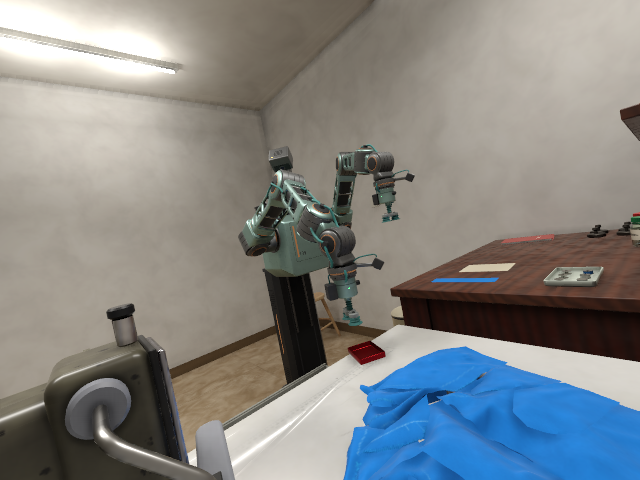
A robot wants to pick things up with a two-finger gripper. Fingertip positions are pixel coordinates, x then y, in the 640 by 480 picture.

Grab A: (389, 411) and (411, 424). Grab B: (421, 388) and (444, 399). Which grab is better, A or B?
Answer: B

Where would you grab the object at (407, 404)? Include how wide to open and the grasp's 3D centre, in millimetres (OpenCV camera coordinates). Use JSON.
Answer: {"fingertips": [[404, 398], [421, 412]], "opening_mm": 39, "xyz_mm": [131, 234, 405]}

